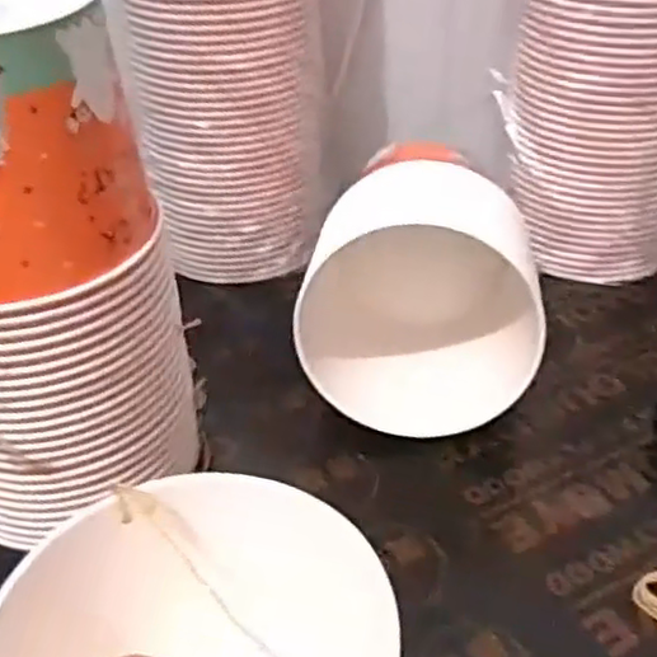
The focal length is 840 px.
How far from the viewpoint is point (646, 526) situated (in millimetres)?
542

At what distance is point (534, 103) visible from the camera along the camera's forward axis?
2.336 feet

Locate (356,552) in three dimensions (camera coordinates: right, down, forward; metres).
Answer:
(0.012, 0.097, 0.368)

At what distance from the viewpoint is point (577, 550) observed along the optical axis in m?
0.532

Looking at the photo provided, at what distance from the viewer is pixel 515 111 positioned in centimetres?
74.9

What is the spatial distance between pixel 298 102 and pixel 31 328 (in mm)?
369

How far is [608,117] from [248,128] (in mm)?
299

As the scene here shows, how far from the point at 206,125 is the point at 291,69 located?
88 mm

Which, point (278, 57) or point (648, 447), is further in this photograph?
point (278, 57)

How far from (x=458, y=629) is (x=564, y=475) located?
6.02 inches

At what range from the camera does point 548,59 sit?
688mm

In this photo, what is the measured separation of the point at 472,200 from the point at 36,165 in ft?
1.044

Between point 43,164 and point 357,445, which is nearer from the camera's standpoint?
point 43,164

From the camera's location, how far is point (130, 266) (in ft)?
1.544

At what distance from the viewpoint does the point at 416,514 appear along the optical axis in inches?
22.09

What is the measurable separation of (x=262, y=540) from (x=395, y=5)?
0.603 metres

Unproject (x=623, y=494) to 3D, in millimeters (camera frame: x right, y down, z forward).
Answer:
(196, 110, 566)

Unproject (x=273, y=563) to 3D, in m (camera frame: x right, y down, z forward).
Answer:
(-0.024, 0.101, 0.365)

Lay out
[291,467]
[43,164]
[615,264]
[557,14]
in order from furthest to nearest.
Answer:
[615,264]
[557,14]
[291,467]
[43,164]

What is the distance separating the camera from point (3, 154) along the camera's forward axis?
1.304 feet

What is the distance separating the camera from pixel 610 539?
537 mm

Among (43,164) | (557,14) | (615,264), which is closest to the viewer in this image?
(43,164)
